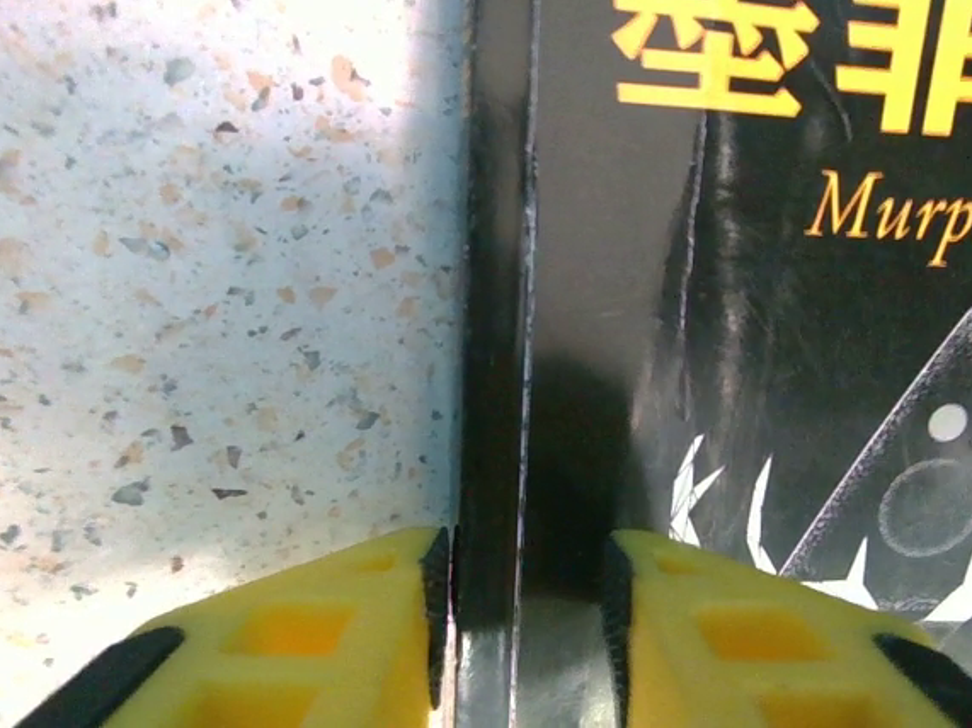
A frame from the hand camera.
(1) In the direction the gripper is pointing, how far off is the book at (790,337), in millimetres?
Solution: 13 mm
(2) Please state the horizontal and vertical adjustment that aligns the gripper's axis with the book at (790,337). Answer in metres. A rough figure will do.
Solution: right: 0.04 m, then up: 0.03 m
